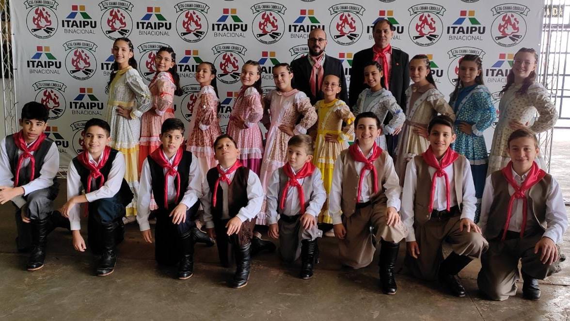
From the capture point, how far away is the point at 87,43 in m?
5.00

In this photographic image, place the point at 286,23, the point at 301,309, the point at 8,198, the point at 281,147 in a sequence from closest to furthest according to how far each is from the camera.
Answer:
the point at 301,309, the point at 8,198, the point at 281,147, the point at 286,23

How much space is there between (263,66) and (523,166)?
297 centimetres

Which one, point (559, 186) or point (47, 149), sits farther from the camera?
point (47, 149)

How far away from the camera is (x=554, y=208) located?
8.26ft

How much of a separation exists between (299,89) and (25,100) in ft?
10.9

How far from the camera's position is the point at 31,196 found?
2988mm

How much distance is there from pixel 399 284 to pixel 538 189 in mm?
976

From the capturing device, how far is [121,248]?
3.29 m

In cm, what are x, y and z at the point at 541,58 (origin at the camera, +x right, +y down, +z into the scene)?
(262, -104, 460)

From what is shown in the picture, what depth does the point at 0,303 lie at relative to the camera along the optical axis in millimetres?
2443

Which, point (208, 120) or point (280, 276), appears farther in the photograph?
point (208, 120)

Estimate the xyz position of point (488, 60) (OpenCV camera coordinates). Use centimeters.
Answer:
(214, -105, 474)

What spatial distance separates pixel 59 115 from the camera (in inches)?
205

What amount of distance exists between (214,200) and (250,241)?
35 centimetres

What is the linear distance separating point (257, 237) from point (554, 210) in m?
1.90

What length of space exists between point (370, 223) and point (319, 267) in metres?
0.46

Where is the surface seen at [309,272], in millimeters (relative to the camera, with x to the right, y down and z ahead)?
(158, 710, 2857)

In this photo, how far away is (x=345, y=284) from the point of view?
2750 mm

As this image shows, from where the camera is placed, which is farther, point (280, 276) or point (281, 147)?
point (281, 147)

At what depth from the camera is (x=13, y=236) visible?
3496 millimetres

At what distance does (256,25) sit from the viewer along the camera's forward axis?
4.82 metres

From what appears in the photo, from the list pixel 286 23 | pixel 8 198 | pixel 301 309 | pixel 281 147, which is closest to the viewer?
pixel 301 309
